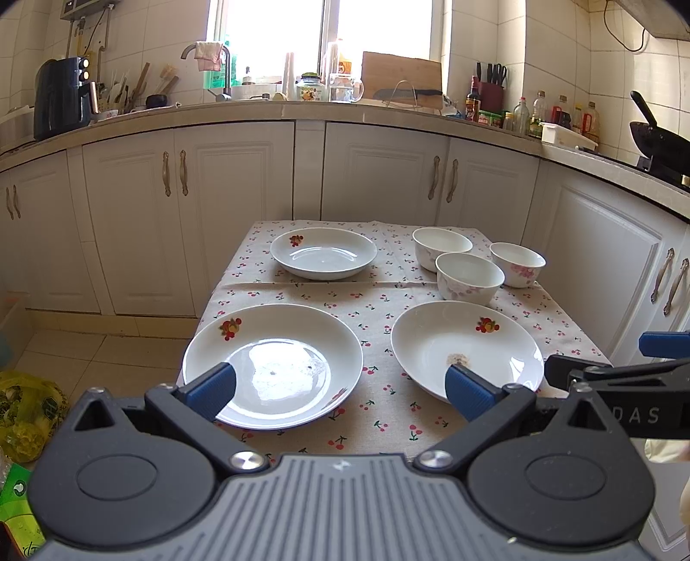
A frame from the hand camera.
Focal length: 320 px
Q1. closer to camera: the spot at (554, 104) or the table @ (388, 414)?
A1. The table @ (388, 414)

Q2. What's the camera depth reading for the spot at (148, 307) in millimeters? Don't use digits.
A2. One thousand sixty-nine millimetres

Q3. Is the distance from the camera to the spot at (310, 291) smaller than the distance from the camera to the spot at (145, 332)?
A3. Yes

